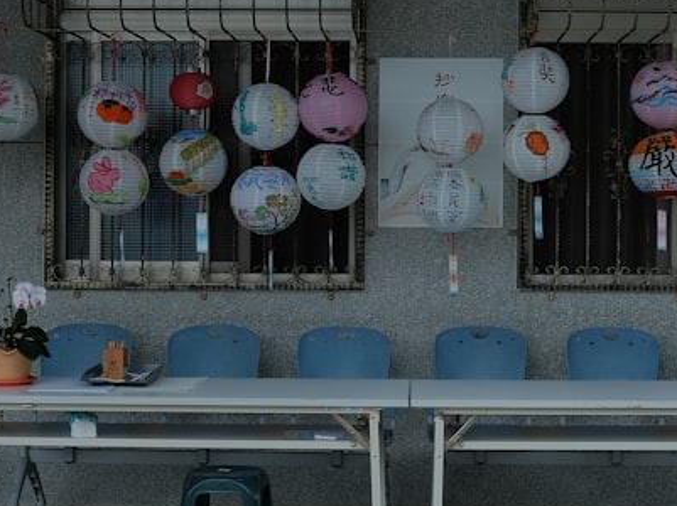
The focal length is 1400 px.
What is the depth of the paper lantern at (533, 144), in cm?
613.7
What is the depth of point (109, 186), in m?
6.17
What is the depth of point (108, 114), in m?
6.18
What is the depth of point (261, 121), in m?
6.06
